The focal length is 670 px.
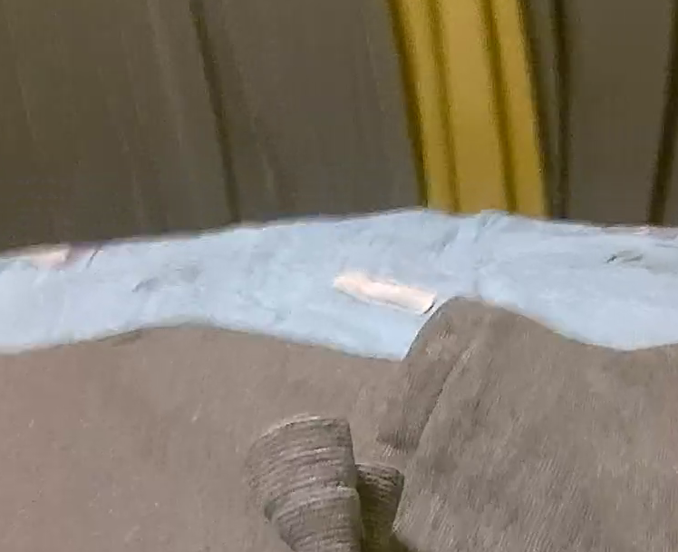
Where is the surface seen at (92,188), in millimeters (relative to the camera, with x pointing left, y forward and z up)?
(556, 1472, 215)

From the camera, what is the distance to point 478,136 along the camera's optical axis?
1139mm

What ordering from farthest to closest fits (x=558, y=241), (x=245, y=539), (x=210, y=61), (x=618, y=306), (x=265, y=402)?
(x=210, y=61) > (x=558, y=241) > (x=618, y=306) > (x=265, y=402) > (x=245, y=539)

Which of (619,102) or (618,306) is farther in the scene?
(619,102)

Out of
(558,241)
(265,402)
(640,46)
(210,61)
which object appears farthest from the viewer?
(210,61)

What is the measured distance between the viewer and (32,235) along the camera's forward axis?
1562 mm

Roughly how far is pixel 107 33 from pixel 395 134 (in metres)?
0.657

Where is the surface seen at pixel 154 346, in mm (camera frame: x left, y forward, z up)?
(101, 360, -36)

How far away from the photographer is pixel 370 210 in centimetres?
127.4

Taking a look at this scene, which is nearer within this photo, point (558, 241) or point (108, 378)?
point (108, 378)

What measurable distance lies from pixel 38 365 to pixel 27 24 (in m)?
1.295

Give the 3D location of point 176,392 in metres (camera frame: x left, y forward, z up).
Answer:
(0.082, 0.330, -0.057)

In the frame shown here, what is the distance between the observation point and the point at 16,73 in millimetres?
1418

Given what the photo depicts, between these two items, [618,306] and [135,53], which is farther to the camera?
[135,53]

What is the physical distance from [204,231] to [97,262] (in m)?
0.803

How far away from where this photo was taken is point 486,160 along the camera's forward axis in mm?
1149

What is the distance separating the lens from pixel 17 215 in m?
1.553

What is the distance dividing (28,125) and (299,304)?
129.1cm

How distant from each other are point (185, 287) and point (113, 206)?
104.6 centimetres

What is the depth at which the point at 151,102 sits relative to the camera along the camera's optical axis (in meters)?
1.353

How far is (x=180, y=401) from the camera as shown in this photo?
1.063 ft

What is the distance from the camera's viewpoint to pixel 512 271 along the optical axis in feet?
1.485

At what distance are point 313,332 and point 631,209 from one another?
94.2 centimetres
